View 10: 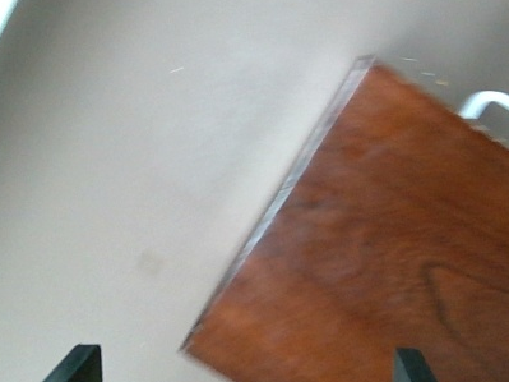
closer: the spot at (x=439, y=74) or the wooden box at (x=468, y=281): The wooden box at (x=468, y=281).
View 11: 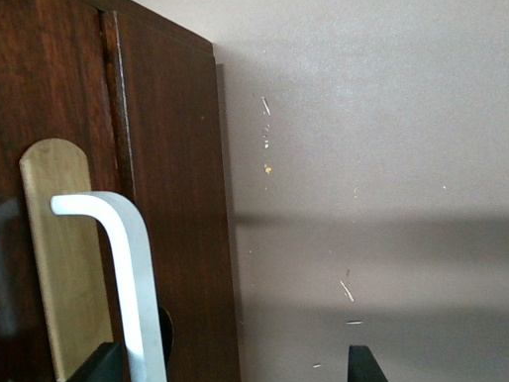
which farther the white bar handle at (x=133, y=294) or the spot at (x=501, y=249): The spot at (x=501, y=249).
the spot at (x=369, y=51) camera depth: 0.24 meters.
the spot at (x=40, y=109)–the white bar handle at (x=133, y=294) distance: 0.07 meters.
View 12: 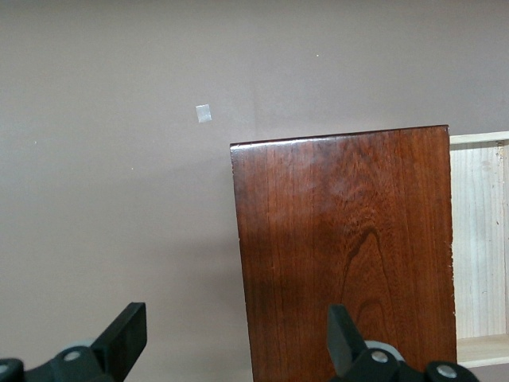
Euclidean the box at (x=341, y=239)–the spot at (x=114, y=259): 0.44 meters.
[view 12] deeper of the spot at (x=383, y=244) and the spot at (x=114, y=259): The spot at (x=114, y=259).
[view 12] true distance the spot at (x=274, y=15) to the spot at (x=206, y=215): 0.38 meters.
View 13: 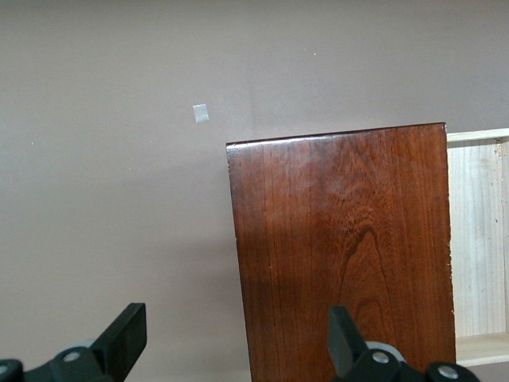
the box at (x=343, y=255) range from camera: 0.37 meters.
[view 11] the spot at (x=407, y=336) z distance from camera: 0.26 meters.
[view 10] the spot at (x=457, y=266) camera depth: 0.34 meters.
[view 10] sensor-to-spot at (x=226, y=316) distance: 0.37 meters.
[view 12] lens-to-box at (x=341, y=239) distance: 0.37 meters.
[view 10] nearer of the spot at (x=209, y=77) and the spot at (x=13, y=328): The spot at (x=209, y=77).
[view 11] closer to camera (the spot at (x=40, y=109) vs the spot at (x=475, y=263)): The spot at (x=40, y=109).
